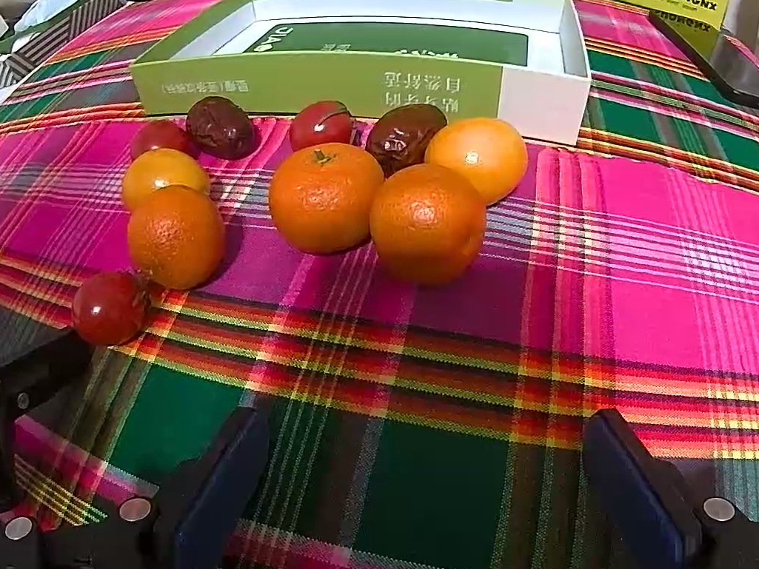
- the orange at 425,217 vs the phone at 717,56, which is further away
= phone
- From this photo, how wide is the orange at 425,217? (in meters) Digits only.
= 0.033
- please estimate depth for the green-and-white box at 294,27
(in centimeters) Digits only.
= 28.9
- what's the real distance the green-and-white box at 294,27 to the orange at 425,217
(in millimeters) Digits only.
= 260
